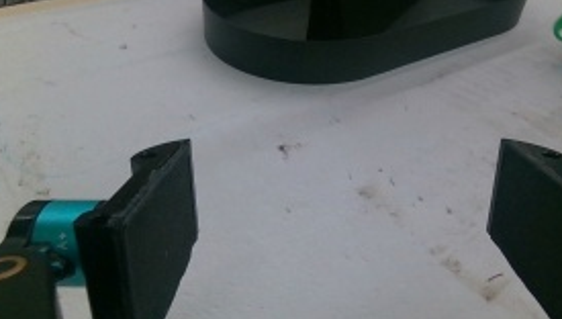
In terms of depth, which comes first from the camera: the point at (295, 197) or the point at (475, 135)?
That's the point at (295, 197).

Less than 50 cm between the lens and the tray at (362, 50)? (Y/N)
Y

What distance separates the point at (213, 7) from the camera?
Around 34.5 cm.

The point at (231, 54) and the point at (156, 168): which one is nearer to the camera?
The point at (156, 168), I think.

